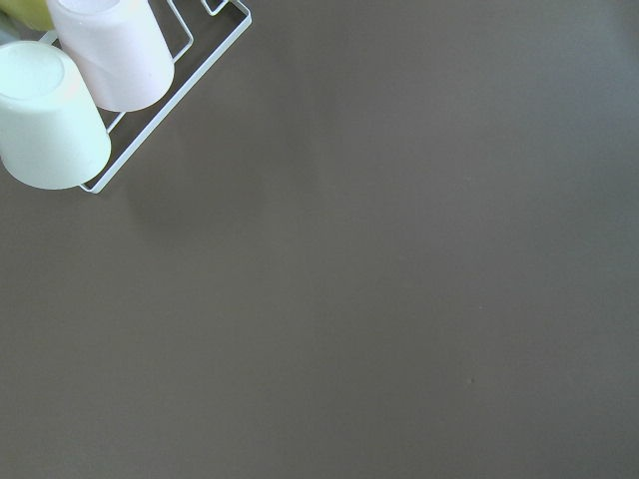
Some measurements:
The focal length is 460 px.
At what distance from the camera does pixel 196,22 appear?
17.2 inches
Guess how far pixel 622,382 is from the lens.
17.8 inches
In this picture, how far from the camera is pixel 442,272?
17.8 inches
How far back from the lens is pixel 592,285?
18.2 inches
Distance of pixel 520,170 relative to pixel 196,22?
13.7 inches
What is the depth value of pixel 520,170?
18.4 inches
Please estimate how far pixel 622,382 lies from pixel 202,455.
15.9 inches
